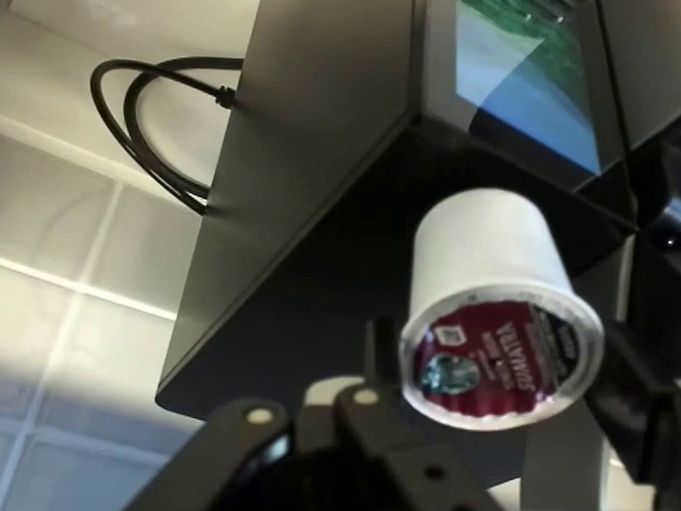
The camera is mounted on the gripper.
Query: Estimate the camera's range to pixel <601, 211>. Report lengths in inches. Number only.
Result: 7.7
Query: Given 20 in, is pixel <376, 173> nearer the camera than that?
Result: yes
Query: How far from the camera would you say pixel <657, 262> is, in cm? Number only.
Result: 19.9
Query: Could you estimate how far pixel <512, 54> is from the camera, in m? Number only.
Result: 0.213
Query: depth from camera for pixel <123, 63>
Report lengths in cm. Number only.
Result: 55.0
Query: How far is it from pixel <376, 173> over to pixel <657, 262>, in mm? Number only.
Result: 87
